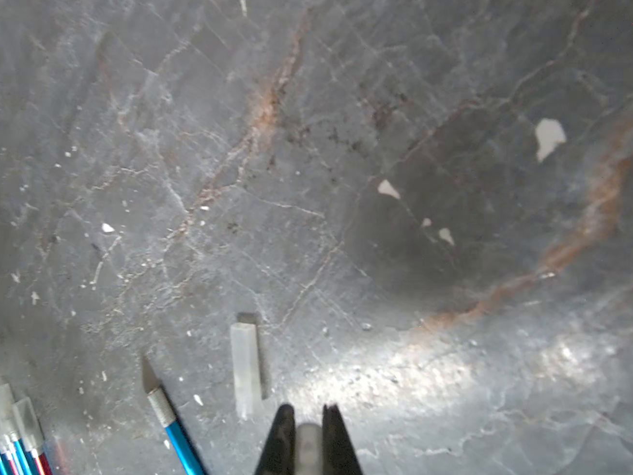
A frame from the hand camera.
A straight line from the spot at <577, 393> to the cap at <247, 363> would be 126mm long.
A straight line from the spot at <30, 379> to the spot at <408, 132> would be 347mm long.
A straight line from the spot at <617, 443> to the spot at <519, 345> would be 39mm long.
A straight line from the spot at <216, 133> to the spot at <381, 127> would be 73mm long.
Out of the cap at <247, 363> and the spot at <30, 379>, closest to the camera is the cap at <247, 363>.
